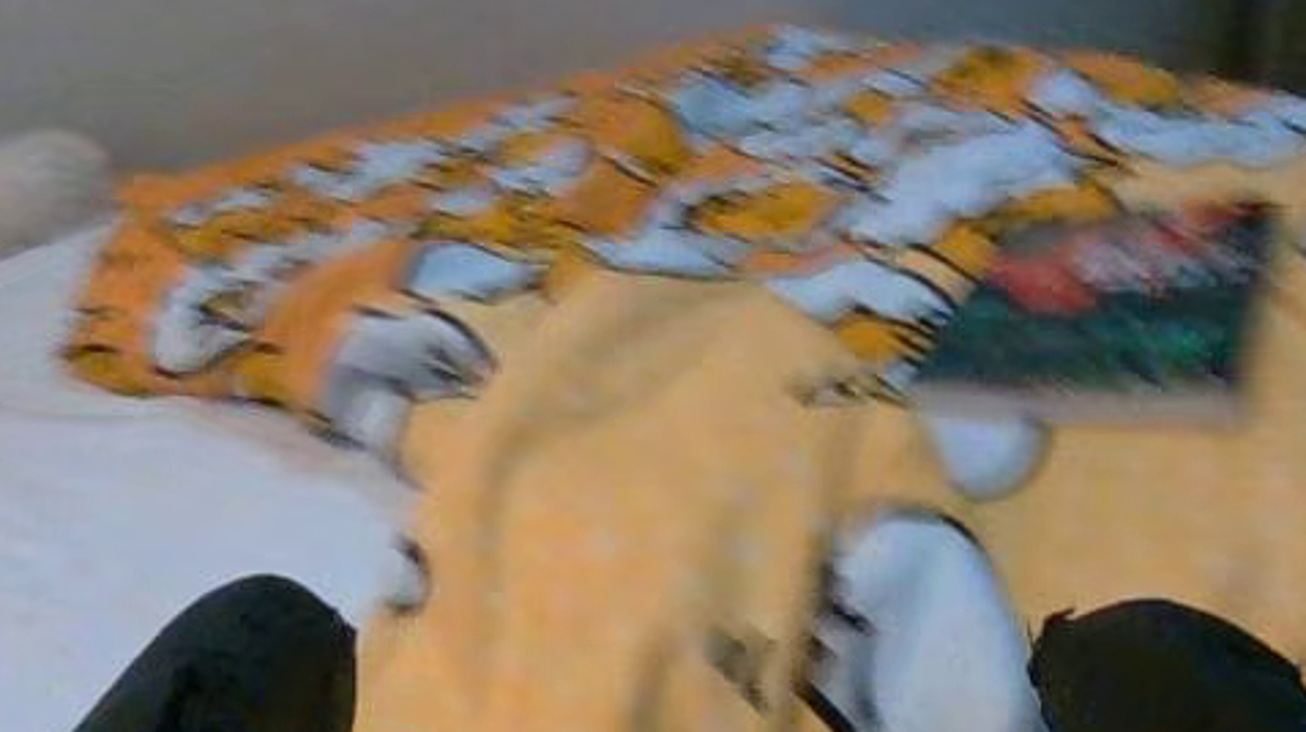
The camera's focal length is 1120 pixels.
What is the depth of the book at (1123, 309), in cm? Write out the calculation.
Actual size ≈ 12.8 cm
Edge pixels: (959, 306), (1251, 312)
Apparent size = sqrt((1251 - 959)^2 + (312 - 306)^2) = 292 px
Distance = focal length * actual size / apparent size = 1120 * 12.8 / 292 = 49.1 cm
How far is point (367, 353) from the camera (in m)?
0.539
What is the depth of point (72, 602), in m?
0.516
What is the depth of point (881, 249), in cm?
64.3
